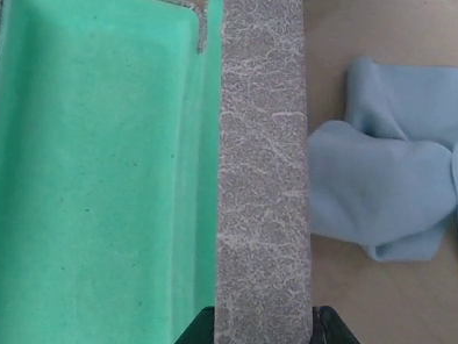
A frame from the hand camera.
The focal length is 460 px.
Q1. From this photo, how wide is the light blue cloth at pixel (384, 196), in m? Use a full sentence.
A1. The real width of the light blue cloth at pixel (384, 196) is roughly 0.054m.

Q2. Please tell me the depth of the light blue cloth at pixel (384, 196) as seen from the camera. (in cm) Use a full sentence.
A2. The light blue cloth at pixel (384, 196) is at a depth of 17.1cm.

